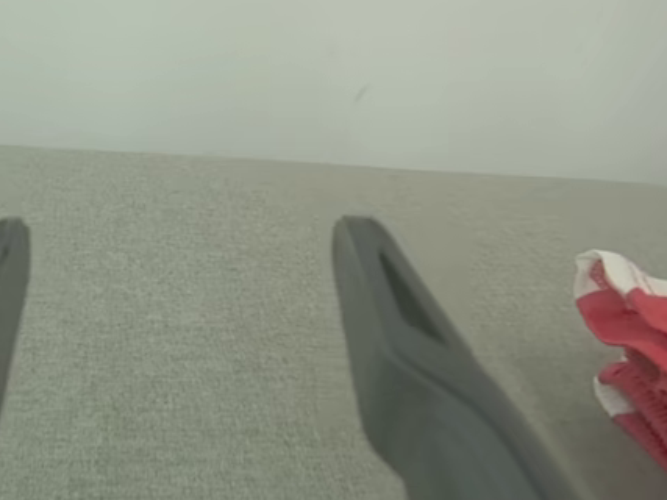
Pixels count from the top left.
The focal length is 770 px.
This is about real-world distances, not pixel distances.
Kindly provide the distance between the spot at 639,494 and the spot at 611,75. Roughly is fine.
~52 cm.

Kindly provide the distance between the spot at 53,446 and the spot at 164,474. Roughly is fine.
~4 cm.

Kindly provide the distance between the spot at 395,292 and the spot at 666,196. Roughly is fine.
~52 cm.

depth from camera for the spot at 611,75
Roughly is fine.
~72 cm.

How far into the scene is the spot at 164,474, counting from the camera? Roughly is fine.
~24 cm.

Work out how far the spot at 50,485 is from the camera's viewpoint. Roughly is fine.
~22 cm.

